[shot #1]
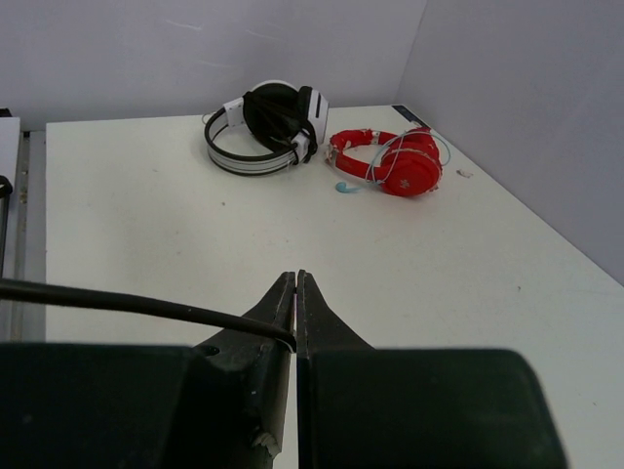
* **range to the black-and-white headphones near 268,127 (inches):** 23.7
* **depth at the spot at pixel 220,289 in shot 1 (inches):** 16.4
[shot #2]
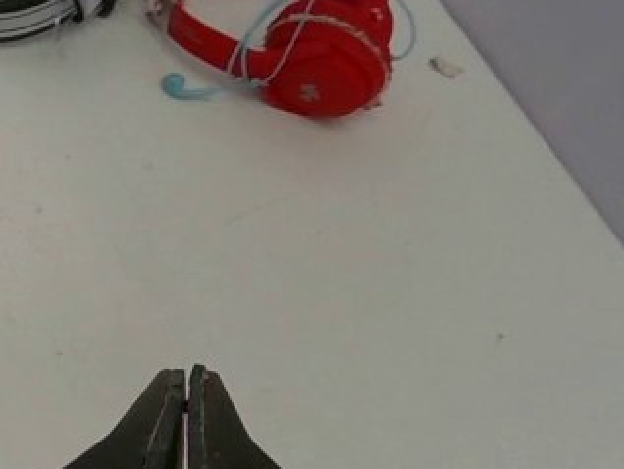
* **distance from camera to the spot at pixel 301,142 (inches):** 22.4
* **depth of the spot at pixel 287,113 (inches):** 22.9
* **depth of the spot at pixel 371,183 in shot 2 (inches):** 22.5
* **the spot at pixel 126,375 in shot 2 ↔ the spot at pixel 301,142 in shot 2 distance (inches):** 9.2
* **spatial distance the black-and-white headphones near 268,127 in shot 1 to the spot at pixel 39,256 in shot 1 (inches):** 14.0
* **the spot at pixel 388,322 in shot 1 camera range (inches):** 16.7
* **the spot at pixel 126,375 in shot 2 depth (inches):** 16.0
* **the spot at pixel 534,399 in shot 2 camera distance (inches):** 20.1
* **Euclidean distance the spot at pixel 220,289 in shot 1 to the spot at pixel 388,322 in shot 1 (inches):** 7.4
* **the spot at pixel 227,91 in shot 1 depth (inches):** 27.8
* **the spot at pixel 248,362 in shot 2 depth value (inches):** 17.4
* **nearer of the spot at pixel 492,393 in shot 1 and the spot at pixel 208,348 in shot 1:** spot at pixel 492,393 in shot 1
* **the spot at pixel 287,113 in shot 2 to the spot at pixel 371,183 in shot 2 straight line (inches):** 3.2
